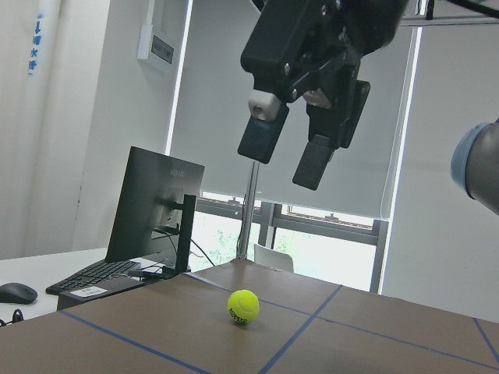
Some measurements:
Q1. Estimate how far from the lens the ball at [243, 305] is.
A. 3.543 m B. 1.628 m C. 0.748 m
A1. C

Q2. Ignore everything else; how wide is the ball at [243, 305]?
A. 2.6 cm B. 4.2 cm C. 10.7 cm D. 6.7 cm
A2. D

